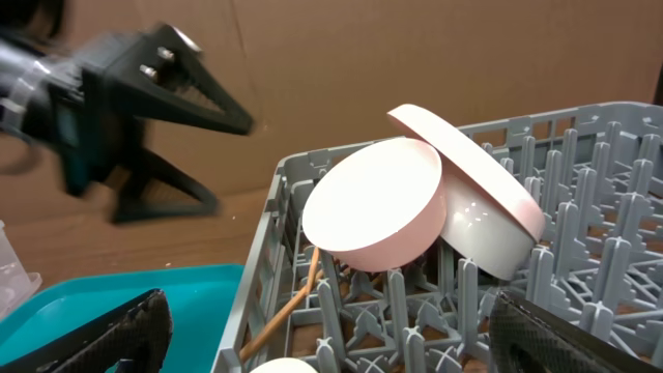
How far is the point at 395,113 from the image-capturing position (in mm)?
307

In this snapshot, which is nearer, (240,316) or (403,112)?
(240,316)

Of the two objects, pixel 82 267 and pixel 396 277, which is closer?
pixel 396 277

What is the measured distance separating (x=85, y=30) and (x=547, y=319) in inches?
27.10

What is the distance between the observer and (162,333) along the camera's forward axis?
9.1 centimetres

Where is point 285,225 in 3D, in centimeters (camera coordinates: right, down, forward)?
(-5.0, 4.7, 39.4)

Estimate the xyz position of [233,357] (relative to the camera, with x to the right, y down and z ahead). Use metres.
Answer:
(-0.055, 0.100, 0.194)

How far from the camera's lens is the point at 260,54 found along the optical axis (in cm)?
54.0

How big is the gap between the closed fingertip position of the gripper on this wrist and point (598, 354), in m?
0.060

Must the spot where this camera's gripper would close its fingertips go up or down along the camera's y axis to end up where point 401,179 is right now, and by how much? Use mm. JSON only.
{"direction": "up", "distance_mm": 39}

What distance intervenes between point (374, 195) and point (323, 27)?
0.367 meters

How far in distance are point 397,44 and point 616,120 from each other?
0.322m

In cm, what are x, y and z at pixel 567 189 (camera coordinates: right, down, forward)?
(29.2, 0.5, 40.8)

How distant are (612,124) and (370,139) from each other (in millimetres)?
342

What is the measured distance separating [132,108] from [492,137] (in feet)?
1.451

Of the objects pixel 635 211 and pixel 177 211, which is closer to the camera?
pixel 177 211

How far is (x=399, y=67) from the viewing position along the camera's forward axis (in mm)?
543

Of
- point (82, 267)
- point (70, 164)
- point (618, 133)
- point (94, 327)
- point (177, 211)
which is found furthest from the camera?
point (82, 267)

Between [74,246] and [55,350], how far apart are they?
630 millimetres

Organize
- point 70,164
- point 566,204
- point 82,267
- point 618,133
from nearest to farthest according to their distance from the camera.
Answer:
point 70,164, point 566,204, point 618,133, point 82,267

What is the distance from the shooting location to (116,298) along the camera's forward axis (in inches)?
16.11

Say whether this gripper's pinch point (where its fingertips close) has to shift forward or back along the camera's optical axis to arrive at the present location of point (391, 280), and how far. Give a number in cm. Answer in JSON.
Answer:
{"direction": "forward", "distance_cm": 14.0}

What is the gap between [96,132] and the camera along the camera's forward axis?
0.181 meters

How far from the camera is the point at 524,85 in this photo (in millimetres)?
549

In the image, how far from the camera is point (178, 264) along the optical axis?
0.460m

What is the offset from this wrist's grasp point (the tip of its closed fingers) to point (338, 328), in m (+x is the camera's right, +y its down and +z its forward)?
(0.008, 0.075, 0.161)

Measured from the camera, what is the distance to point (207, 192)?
0.274 meters
